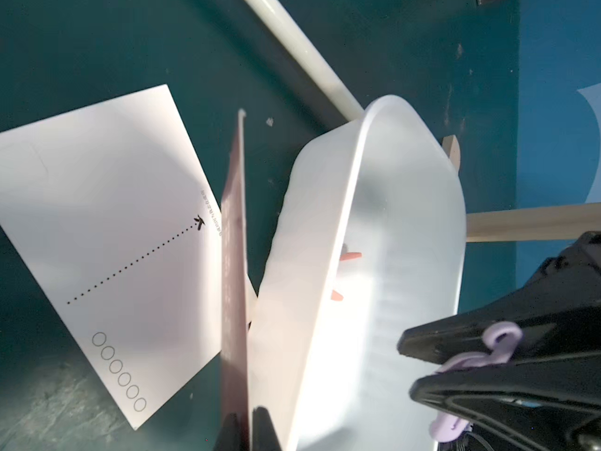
I need the actual distance from pixel 530,331 to pixel 257,2, not the on-screen one.
[a] 0.023 m
[b] 0.099 m
[c] 0.205 m
[d] 0.048 m
Answer: [c]
Does pixel 257,2 lie farther from the camera than pixel 477,140?
[a] Yes
[b] No
Answer: [b]
At what distance from the camera does pixel 70,99 appear?
[a] 0.337 m
[b] 0.206 m
[c] 0.126 m
[d] 0.077 m
Answer: [c]
how much behind pixel 103,287 is pixel 426,216
[a] 0.149 m
[b] 0.015 m
[c] 0.070 m
[d] 0.033 m
Answer: [a]
Guess how far pixel 119,359 is from the lens.
[a] 0.083 m
[b] 0.141 m
[c] 0.241 m
[d] 0.412 m
Answer: [b]
Estimate, in the real 3D scene, the distance from pixel 70,99 to pixel 426,216.
[a] 0.580 m
[b] 0.264 m
Answer: [b]
